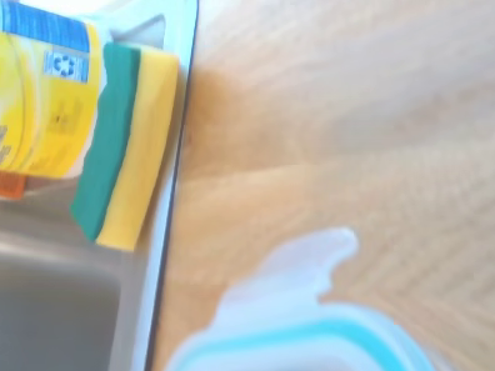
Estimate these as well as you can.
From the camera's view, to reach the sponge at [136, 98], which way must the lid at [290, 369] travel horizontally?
left
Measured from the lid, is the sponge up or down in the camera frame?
up
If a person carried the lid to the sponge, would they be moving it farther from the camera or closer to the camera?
farther
